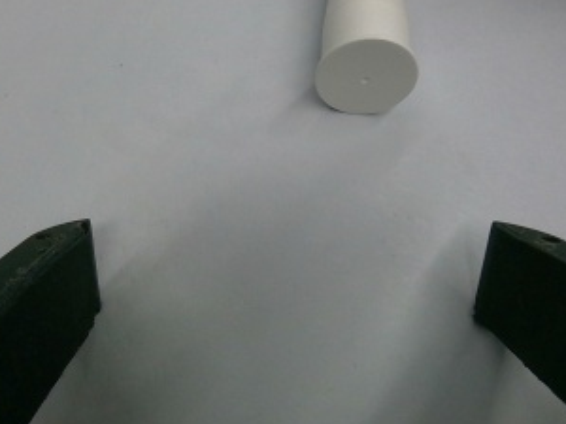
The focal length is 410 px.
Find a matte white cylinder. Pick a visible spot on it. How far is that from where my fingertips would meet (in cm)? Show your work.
Where the fingertips would meet: at (285, 236), depth ≈ 11.4 cm
Matte white cylinder: at (366, 74), depth ≈ 11.0 cm
Ahead = object depth - fingertip depth = 11.0 - 11.4 = -0.4 cm
Right of the fingertips ≈ 2.1 cm
Down from the fingertips ≈ -4.4 cm
Distance = sqrt(ahead^2 + right^2 + down^2) = sqrt((-0.4)^2 + 2.1^2 + (-4.4)^2) = 4.9 cm
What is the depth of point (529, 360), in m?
0.075
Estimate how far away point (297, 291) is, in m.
0.102
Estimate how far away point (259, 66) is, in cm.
13.4
